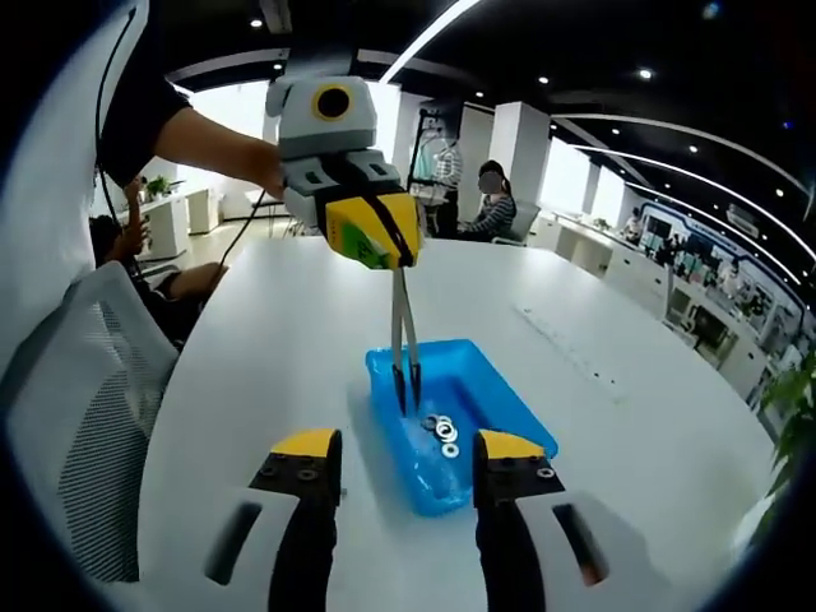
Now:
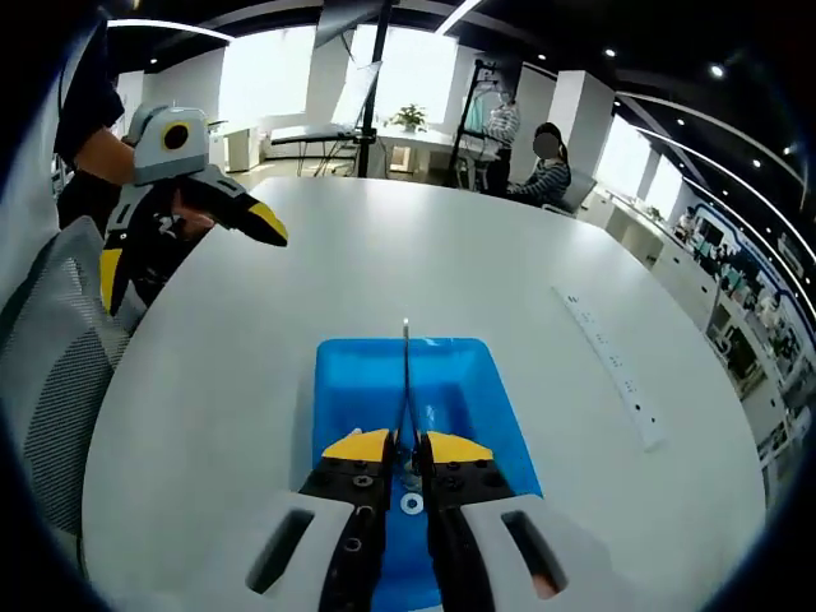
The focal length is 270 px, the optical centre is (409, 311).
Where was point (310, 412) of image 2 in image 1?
[360, 407]
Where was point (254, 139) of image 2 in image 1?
[212, 200]
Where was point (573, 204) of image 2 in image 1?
[521, 233]
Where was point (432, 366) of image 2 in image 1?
[437, 362]
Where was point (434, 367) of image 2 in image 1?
[438, 363]
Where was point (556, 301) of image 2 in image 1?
[515, 314]
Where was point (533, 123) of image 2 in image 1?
[476, 162]
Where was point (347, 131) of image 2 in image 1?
hidden
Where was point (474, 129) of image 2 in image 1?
[423, 177]
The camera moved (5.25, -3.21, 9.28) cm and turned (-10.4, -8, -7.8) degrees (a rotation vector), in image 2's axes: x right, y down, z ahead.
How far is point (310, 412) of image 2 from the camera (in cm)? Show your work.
Same point in image 1: (360, 407)
Lens distortion: too large to triangulate
Depth ≈ 18.4 cm
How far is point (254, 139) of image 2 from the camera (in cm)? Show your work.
Same point in image 1: (212, 200)
Lens distortion: too large to triangulate
Depth ≈ 296.2 cm
